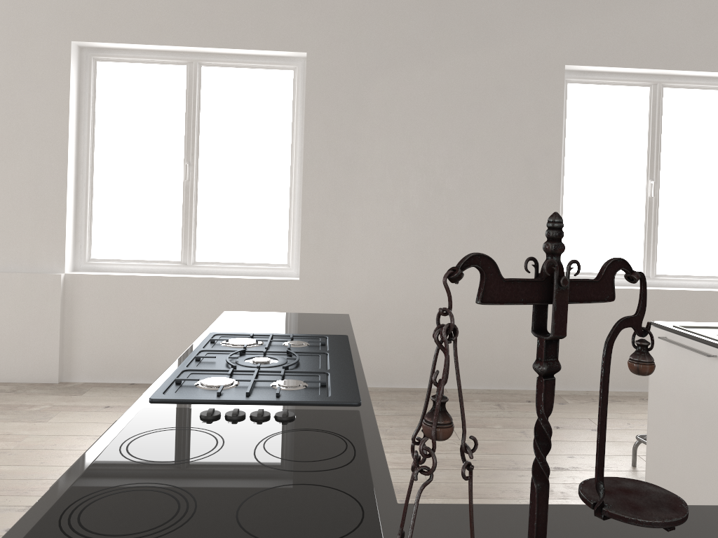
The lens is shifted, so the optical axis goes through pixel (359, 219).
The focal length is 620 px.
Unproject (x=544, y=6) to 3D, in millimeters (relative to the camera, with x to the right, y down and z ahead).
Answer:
(1471, -1689, 4916)

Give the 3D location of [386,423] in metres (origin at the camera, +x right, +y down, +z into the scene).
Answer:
(0.18, 1.32, 4.02)

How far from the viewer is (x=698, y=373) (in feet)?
8.53

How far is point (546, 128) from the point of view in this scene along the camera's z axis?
194 inches

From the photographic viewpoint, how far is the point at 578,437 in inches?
153

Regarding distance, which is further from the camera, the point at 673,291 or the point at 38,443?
the point at 673,291

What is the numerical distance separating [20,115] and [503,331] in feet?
13.4

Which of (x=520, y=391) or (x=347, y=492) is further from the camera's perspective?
(x=520, y=391)

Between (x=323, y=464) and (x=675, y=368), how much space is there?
2200 mm

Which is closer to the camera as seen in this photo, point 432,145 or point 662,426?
point 662,426

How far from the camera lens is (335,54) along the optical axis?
190 inches

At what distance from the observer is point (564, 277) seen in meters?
0.79

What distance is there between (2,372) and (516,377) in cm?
394

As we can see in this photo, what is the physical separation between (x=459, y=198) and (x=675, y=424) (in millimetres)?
2476

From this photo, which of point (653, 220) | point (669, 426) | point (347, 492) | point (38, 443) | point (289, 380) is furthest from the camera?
point (653, 220)

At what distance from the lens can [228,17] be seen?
4772mm

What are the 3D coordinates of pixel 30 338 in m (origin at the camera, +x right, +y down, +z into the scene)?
(-2.47, 0.89, 4.65)

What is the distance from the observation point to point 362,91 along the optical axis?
4839 mm

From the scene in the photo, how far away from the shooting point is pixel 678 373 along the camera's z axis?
274 cm

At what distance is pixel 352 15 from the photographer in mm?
4827

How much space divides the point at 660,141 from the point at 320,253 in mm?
2981

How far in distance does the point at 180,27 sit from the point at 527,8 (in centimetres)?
272

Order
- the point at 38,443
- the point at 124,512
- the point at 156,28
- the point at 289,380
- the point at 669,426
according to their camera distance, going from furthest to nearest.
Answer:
1. the point at 156,28
2. the point at 38,443
3. the point at 669,426
4. the point at 289,380
5. the point at 124,512
